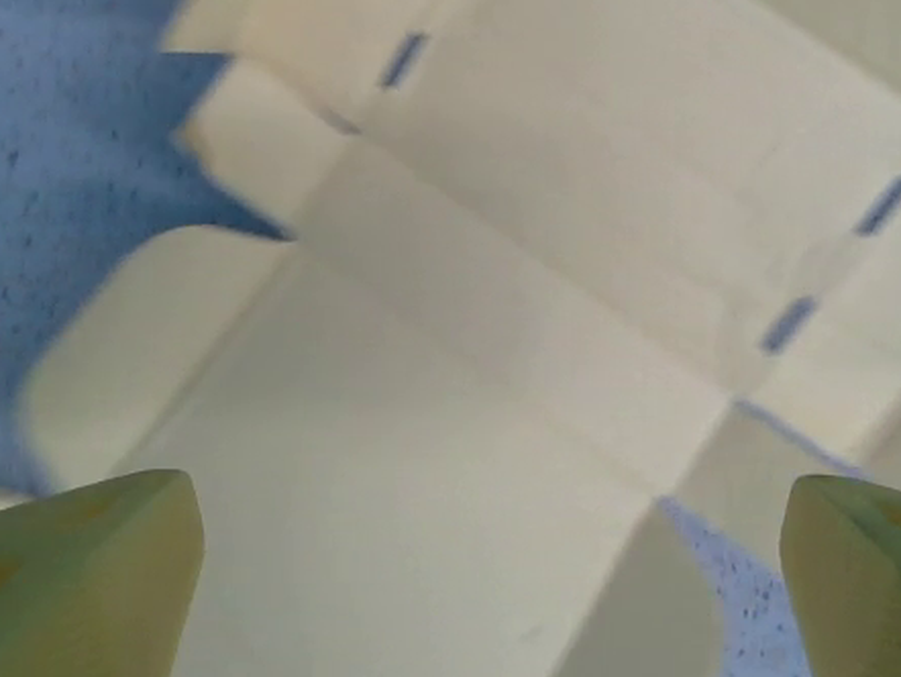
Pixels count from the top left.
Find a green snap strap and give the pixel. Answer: I don't see a green snap strap.
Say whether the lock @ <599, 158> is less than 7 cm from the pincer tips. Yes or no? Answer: This photo doesn't show any lock.
